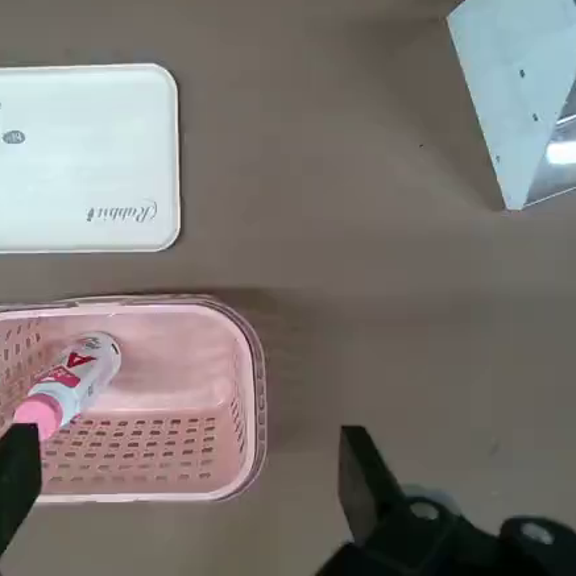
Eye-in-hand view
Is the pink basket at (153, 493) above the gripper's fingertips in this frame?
No.
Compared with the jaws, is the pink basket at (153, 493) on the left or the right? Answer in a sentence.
Relative to my fingers, the pink basket at (153, 493) is on my left.
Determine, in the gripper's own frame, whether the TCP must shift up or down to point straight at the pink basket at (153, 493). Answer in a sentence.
In gripper coordinates, pointing straight at the pink basket at (153, 493) requires the gripper to move down.
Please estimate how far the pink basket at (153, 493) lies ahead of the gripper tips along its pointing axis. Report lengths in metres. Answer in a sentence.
For the fingertips to be even with the pink basket at (153, 493), the arm must advance 0.316 metres.
